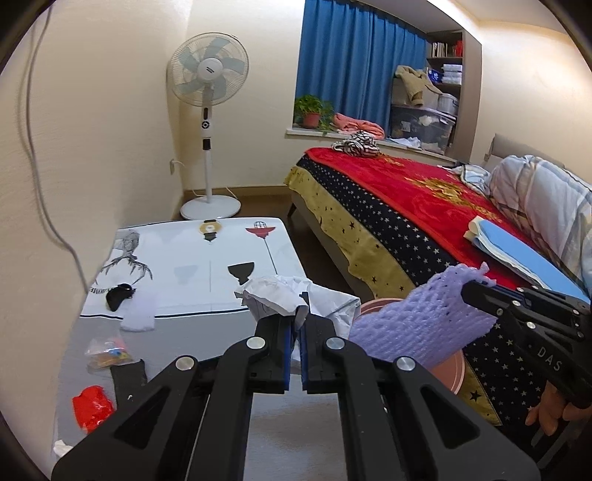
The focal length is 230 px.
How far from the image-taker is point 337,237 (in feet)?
2.59

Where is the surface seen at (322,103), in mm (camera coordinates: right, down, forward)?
(219, -1185, 1693)

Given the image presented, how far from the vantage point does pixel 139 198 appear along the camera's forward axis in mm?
677

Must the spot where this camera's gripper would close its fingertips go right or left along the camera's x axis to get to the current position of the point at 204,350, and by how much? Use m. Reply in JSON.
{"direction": "left", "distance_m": 0.136}

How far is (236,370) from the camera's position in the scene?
0.06m

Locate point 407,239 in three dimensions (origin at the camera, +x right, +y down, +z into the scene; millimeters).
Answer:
(247, -5, 469)

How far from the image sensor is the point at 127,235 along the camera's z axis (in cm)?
49.6

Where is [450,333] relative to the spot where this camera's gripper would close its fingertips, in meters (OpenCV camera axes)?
(0.124, 0.039, 0.011)

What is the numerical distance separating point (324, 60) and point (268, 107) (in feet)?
3.53

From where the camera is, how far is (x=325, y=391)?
0.07 metres

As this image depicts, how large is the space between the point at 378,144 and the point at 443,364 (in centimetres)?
179.1

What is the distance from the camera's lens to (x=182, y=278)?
0.41 metres

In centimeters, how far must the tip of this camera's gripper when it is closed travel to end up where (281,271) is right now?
33.1

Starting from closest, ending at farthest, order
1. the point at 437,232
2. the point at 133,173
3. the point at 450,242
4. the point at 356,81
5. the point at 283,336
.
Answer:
the point at 283,336 < the point at 450,242 < the point at 437,232 < the point at 133,173 < the point at 356,81

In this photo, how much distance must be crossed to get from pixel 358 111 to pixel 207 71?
175.6 centimetres

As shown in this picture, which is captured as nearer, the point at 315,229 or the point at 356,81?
the point at 315,229

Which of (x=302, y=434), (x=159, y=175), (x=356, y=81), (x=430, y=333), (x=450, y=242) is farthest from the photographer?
(x=356, y=81)

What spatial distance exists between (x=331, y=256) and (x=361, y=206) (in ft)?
0.86

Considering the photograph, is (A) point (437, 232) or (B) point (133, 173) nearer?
(A) point (437, 232)

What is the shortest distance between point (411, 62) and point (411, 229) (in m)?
2.75

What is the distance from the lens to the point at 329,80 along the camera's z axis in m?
1.85

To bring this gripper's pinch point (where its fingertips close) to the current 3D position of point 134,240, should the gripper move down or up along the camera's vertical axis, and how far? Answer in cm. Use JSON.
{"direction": "up", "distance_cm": 3.8}

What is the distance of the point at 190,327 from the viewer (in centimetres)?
32.1

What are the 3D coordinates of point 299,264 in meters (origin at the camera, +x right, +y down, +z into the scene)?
(0.007, 0.048, 0.482)

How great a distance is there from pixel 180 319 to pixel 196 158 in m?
1.35

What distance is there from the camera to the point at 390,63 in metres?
1.81

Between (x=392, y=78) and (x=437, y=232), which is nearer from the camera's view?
(x=437, y=232)
